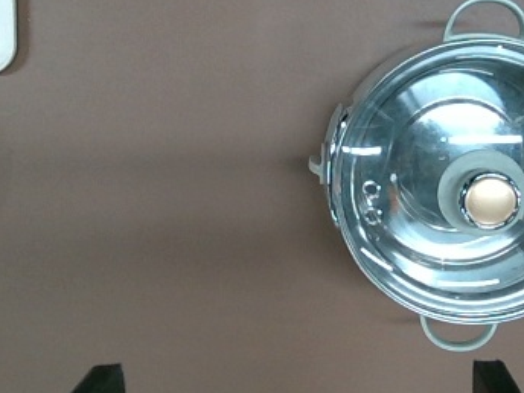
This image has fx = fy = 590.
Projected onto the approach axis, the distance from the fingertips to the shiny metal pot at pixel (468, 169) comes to two hundred eighty-six millimetres.
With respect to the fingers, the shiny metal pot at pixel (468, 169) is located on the right.
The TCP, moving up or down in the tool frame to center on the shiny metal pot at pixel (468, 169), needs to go eighteen millimetres up.
